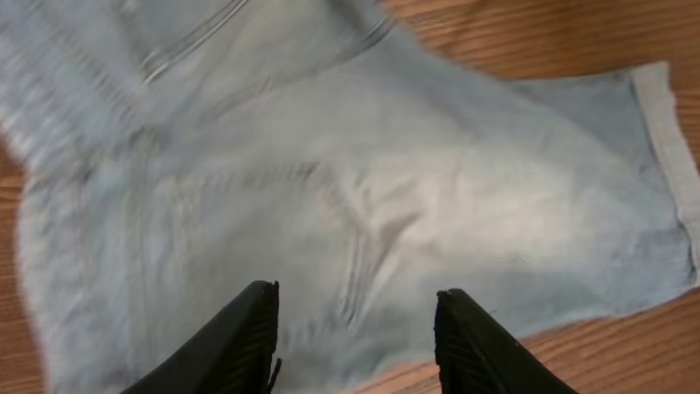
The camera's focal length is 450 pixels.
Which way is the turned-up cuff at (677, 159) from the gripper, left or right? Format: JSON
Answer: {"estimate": "right"}
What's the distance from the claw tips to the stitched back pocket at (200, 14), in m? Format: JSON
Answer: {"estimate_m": 0.314}
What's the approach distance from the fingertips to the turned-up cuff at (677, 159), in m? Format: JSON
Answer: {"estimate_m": 0.286}
